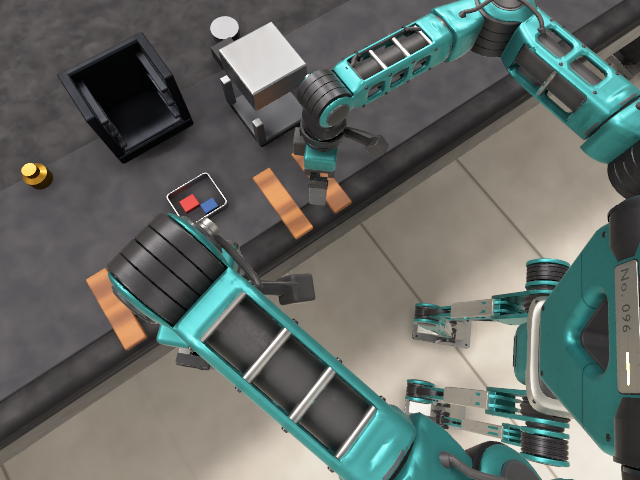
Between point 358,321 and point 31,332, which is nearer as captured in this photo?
point 31,332

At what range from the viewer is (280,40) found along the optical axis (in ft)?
2.53

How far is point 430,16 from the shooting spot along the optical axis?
2.084 ft

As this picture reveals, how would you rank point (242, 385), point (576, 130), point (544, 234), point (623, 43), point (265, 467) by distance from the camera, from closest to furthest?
point (242, 385)
point (576, 130)
point (623, 43)
point (265, 467)
point (544, 234)

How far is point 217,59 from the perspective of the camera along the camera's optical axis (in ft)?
3.07

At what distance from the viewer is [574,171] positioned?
74.26 inches

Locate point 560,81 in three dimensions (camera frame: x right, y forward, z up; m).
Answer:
(0.334, 0.625, 0.220)

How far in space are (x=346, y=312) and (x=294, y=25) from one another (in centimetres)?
102.9

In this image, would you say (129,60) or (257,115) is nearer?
(129,60)

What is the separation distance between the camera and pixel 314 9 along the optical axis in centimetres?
100.4

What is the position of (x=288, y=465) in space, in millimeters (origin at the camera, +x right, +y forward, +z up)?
(-107, 1524, -764)

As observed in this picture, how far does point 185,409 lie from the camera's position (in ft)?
5.14

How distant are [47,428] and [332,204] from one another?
686 mm

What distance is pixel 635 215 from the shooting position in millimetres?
550

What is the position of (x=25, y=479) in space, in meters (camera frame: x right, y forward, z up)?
(-0.975, 1.490, -0.793)

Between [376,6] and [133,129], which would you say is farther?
[376,6]

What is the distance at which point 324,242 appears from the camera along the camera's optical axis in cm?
97.2

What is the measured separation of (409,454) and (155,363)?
4.908ft

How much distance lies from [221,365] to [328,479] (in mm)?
1435

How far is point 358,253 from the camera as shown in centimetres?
175.4

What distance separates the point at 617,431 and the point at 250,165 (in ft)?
2.29

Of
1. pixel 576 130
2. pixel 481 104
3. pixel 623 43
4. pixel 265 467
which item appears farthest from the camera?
pixel 265 467

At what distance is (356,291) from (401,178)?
0.85 metres
